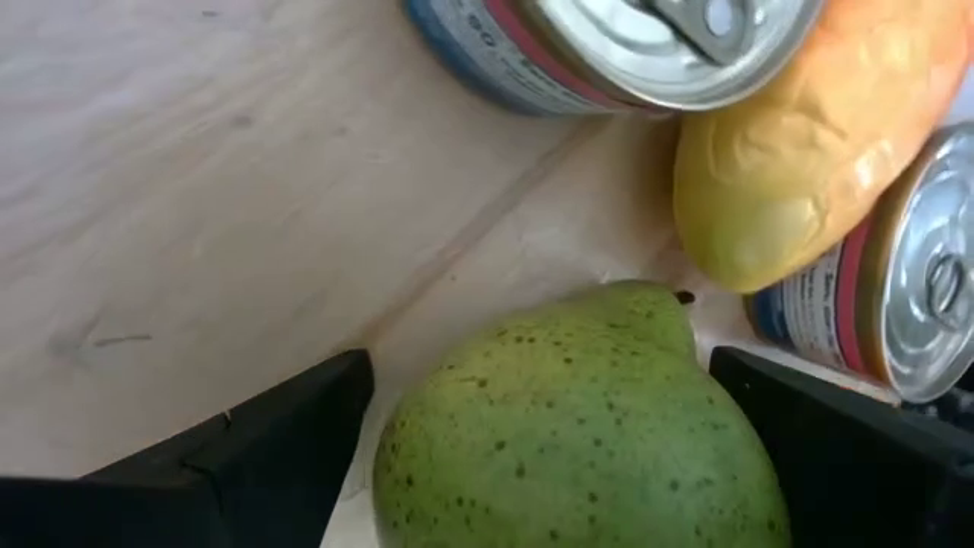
### Relative to where the hand is now, is the yellow-orange fruit near (814, 152) left or right?
right

### Under 2 cm from my fingertips to the green pear near (571, 419)?
no

### What is the remaining forward travel for the fingers to reach the yellow-orange fruit near (814, 152), in centimetres?
1.0

### How much should the hand move up or down, in its own frame, to line up with the yellow-orange fruit near (814, 152), in centimetres? Use signs: + is down.
-4.5

